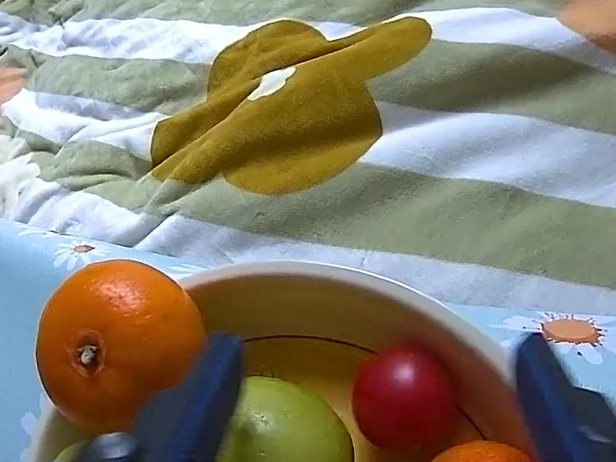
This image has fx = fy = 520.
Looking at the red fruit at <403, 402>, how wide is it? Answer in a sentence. The red fruit at <403, 402> has a width of 3.1 cm.
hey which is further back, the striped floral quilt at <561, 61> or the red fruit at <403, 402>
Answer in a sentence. From the camera's viewpoint, the farther of the striped floral quilt and the red fruit at <403, 402> is the striped floral quilt.
